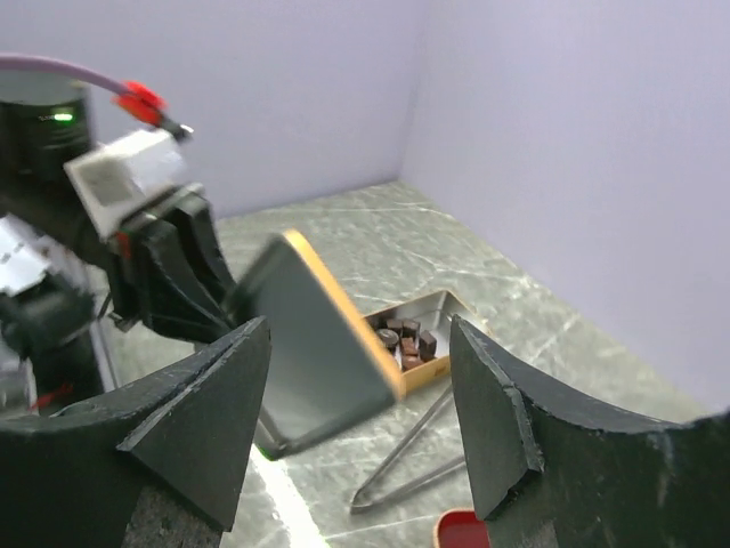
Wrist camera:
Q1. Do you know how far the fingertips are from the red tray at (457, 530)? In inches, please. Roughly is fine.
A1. approximately 17 inches

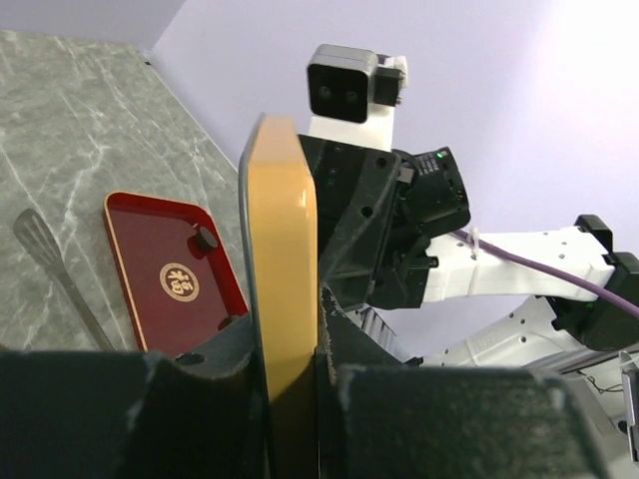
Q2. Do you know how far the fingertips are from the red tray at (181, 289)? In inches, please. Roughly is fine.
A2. approximately 15 inches

